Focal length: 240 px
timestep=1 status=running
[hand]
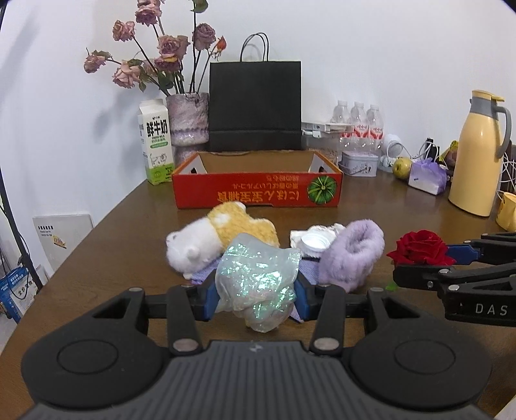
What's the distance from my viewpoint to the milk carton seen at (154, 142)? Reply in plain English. 58.0 cm, roughly.
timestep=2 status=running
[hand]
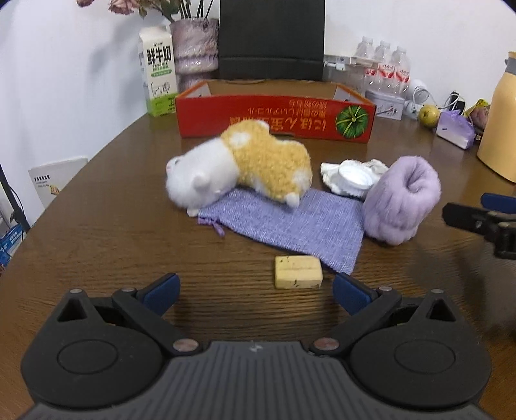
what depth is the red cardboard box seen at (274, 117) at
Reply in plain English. Looks like 35.4 cm.
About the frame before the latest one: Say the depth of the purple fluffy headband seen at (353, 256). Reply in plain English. Roughly 22.3 cm from the viewpoint.
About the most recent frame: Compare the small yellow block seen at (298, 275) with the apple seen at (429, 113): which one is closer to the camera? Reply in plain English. The small yellow block is the nearer one.
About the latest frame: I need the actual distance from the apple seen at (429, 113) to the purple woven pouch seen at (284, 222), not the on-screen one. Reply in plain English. Looks like 61.2 cm.
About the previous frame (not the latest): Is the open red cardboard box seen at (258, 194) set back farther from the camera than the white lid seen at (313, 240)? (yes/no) yes
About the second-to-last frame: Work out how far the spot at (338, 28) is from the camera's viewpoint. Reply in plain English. Maybe 58.6 cm.
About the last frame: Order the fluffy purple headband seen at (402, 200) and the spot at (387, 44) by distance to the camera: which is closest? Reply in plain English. The fluffy purple headband seen at (402, 200) is closer.
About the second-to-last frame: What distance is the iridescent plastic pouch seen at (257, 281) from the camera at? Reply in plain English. 12.8 cm from the camera.
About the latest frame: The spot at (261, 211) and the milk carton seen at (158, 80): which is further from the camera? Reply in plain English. The milk carton seen at (158, 80), I'd say.
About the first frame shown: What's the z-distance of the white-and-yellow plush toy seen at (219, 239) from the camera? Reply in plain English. Close to 28.6 cm.
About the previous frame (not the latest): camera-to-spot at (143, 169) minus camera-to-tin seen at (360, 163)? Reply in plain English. It's 11.3 cm farther away.
